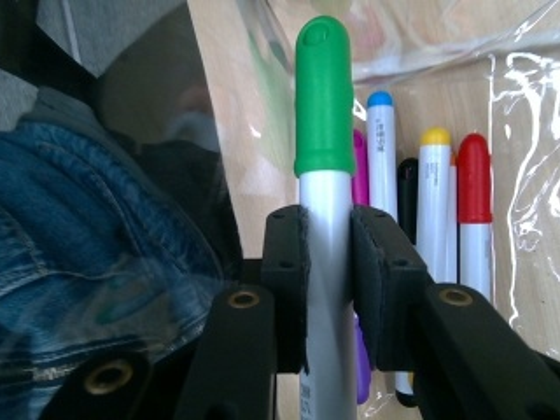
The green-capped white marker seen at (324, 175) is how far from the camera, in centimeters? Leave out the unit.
10.9
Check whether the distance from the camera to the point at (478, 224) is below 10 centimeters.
No.
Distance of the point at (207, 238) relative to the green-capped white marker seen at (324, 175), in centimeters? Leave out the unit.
21.4
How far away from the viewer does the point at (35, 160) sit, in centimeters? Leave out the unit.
28.2
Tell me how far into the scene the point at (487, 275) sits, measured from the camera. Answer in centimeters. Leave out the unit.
19.2
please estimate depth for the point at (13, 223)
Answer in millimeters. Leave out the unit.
223
